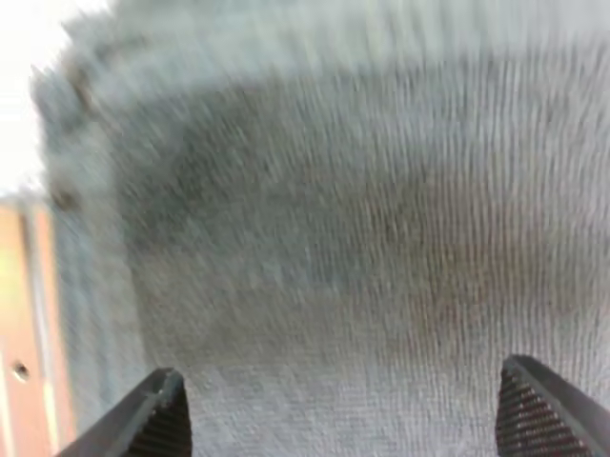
Which is the more distant of the spot at pixel (42,359) and the spot at pixel (521,208)?
A) the spot at pixel (521,208) B) the spot at pixel (42,359)
B
camera to the spot at pixel (426,321) distance pls
A) 11.0 cm B) 19.1 cm
B
Tell me how far into the scene the spot at pixel (242,197) sits, measured from the camera.
A) 39.9 cm B) 18.3 cm
B
How far does the spot at pixel (549,89) lie from the point of view of this shot?
A) 31.6 cm B) 59.3 cm C) 16.8 cm D) 111.5 cm
C
I need to know: is the spot at pixel (327,212) over 10 cm from the camera?
A) No B) Yes
B
Measure how far the spot at pixel (42,359) and the spot at pixel (327,212) are from each other.
A) 17.7 cm B) 7.6 cm C) 11.6 cm D) 27.1 cm
C
